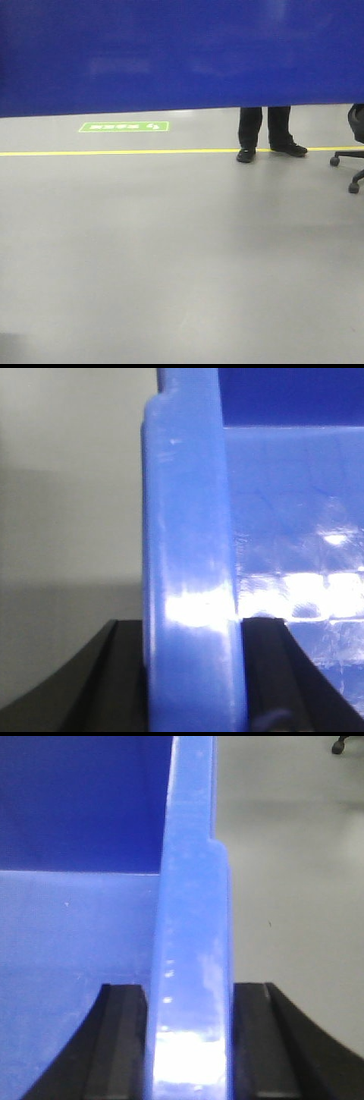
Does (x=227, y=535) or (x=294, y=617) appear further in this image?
(x=294, y=617)

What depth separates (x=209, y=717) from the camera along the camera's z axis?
3.02 inches

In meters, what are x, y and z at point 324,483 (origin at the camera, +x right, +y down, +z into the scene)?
(0.107, -0.050, 0.278)

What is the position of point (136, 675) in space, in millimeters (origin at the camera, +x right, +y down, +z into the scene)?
(-10, 27, 82)

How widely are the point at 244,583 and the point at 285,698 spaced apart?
196 mm

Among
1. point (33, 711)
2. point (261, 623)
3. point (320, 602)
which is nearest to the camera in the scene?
point (33, 711)

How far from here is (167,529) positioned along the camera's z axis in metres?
0.086

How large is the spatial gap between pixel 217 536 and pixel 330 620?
0.657 ft

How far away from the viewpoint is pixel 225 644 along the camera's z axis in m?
0.080

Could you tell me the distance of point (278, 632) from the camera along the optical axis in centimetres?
9.4

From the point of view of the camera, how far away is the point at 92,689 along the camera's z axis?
0.262ft

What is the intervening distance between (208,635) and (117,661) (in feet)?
0.075

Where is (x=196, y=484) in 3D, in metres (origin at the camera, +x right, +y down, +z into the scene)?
(0.004, -0.016, 0.088)

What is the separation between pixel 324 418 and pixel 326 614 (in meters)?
0.146

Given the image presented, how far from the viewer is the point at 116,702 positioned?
0.248 ft

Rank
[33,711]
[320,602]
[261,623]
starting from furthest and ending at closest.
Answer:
[320,602] > [261,623] > [33,711]

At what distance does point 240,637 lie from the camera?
0.083 metres

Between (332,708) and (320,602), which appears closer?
(332,708)

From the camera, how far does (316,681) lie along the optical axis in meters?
0.079

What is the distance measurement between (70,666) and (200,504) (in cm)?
4.6

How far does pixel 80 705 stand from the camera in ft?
0.237

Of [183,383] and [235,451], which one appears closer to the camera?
[183,383]
